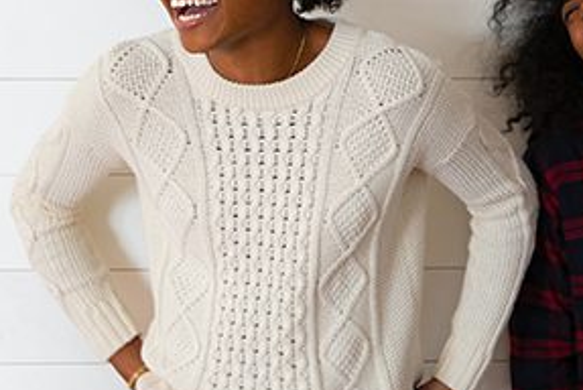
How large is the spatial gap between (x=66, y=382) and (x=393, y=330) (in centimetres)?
49

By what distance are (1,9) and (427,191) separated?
1.90 feet

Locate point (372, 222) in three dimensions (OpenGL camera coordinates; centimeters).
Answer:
(9, -3, -126)

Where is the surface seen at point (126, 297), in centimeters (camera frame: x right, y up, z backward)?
(-21, -13, -155)

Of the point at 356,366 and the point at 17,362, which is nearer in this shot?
the point at 356,366

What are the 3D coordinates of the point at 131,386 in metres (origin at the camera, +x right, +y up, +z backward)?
(-0.19, -0.23, -1.43)

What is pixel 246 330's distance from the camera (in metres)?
1.27

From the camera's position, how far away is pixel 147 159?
1.33 meters

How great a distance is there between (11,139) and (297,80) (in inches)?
18.1

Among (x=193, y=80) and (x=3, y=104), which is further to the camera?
(x=3, y=104)

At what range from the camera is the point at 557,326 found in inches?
53.2

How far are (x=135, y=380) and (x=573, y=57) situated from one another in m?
0.65

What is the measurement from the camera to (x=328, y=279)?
126 cm

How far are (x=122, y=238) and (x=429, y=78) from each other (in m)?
0.50

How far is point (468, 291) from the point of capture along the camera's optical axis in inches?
53.5

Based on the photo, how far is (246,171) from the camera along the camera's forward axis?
4.15 feet

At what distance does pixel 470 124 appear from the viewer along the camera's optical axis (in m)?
1.28

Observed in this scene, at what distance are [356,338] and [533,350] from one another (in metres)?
0.23

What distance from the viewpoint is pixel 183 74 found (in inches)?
51.6

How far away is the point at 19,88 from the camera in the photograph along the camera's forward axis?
153 centimetres
